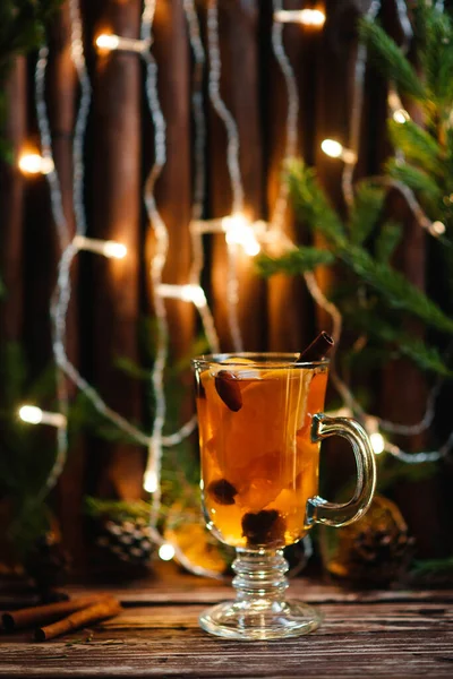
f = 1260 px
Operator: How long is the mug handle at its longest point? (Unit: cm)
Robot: 5.7 cm.
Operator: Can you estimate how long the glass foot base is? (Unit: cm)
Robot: 6.4 cm.
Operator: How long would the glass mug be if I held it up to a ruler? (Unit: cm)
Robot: 15.1 cm.
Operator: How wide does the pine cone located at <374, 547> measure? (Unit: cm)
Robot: 4.4 cm.
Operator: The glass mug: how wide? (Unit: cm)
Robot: 9.1 cm.
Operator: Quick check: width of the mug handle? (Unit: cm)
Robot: 3.7 cm.
